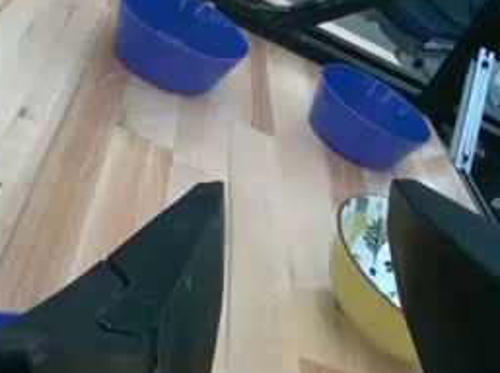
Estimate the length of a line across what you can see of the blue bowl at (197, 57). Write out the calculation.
Real size: about 9.9 cm
Opposite edges: (120, 13), (231, 69)
Size in the image = sqrt((231 - 120)^2 + (69 - 13)^2) = 124 px
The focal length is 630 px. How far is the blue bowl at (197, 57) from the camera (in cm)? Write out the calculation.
Depth = focal length * real size / size in the image = 630 * 9.9 / 124 = 50.3 cm
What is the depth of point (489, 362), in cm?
7.2
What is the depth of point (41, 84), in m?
0.438
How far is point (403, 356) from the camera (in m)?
0.362
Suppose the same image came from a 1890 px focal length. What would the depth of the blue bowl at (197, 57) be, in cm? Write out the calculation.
Depth = focal length * real size / size in the image = 1890 * 9.9 / 124 = 150.9 cm
